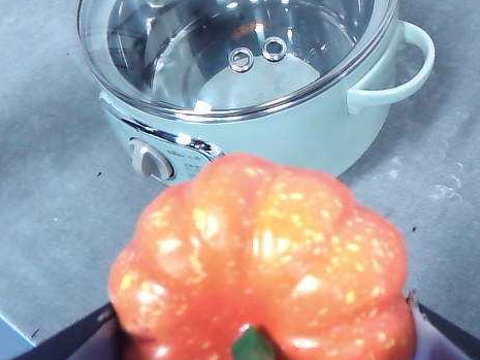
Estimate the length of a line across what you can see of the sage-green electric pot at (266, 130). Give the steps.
Actual span ≈ 23.3 cm
Opposite edges: (95, 79), (427, 79)
Apparent span = 427 - 95 = 332 px
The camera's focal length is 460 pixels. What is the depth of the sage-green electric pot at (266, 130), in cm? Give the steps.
Depth = focal length · actual span / apparent span = 460 · 23.3 / 332 = 32.3 cm
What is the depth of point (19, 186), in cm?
46.7
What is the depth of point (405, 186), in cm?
40.8
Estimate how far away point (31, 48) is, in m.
0.555
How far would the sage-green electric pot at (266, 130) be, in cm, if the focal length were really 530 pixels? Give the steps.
Depth = focal length · actual span / apparent span = 530 · 23.3 / 332 = 37.2 cm
